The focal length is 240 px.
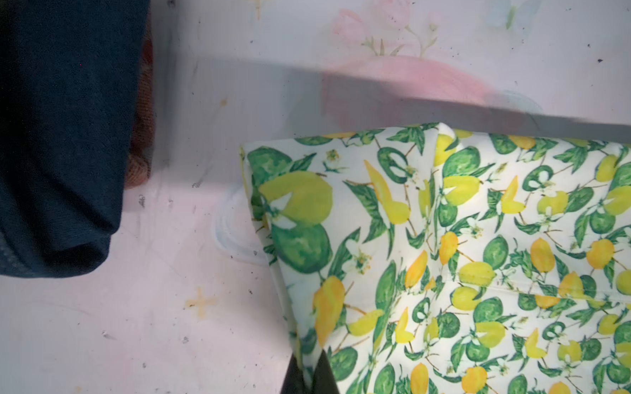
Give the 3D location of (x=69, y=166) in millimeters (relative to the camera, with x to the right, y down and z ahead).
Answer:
(-128, -15, 122)

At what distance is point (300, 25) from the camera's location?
186 mm

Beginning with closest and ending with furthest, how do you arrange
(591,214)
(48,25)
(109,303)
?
(48,25) < (109,303) < (591,214)

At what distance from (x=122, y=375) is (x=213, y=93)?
0.700ft

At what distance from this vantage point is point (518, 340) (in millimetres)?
202

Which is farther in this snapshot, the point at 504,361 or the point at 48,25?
the point at 504,361

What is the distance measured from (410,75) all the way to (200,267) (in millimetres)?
213

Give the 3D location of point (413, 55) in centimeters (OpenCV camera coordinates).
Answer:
(7.5, -10.1, 19.6)

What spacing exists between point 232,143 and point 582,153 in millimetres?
254

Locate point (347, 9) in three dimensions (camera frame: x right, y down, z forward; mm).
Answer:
(23, -130, 190)

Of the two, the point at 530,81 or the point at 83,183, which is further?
the point at 530,81

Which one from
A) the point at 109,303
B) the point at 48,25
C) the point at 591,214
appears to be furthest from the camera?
the point at 591,214

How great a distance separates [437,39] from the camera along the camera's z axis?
0.198 meters

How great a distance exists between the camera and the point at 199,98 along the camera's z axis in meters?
0.177

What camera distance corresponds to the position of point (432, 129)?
15.9 centimetres

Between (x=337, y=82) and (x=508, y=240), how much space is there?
18.1 centimetres

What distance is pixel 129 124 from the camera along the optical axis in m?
0.135

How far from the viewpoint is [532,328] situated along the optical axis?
0.670 ft

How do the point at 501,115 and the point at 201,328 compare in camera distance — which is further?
the point at 501,115

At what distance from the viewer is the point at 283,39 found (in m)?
0.185

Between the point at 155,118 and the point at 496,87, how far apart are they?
0.264 m

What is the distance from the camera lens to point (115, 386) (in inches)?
6.69

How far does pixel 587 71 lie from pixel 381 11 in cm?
17.8
